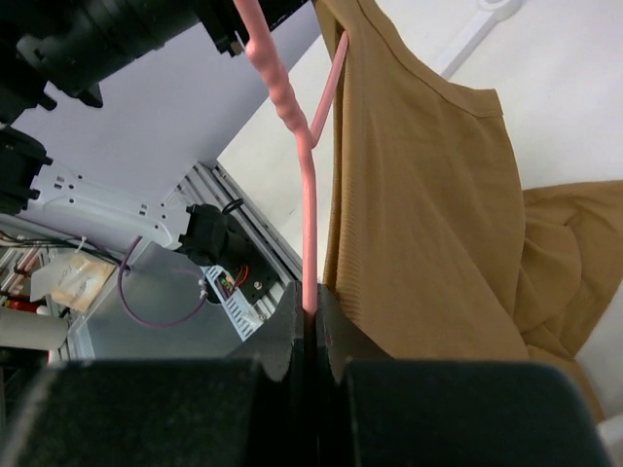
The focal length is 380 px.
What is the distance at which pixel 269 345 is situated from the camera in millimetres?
83

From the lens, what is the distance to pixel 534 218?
0.456 metres

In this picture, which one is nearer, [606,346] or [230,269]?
[606,346]

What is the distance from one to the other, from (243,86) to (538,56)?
0.571 meters

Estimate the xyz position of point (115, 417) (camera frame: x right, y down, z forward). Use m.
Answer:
(-0.016, 0.015, 0.031)

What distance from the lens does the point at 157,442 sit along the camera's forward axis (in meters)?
0.030

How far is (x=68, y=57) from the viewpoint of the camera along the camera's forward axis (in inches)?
9.26

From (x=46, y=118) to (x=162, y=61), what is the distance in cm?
22.8

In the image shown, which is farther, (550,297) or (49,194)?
(49,194)

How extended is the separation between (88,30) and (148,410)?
0.272 m

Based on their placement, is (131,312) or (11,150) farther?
(131,312)

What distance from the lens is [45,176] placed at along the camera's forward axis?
0.463 meters

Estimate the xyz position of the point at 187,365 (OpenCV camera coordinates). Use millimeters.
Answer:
(-11, 11, 34)

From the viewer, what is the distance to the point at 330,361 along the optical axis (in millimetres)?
73

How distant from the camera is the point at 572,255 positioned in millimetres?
419

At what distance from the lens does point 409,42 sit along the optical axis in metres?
0.674

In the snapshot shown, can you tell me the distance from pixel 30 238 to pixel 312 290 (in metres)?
0.875

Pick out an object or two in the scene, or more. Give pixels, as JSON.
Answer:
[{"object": "tan fabric", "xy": [419, 204]}]
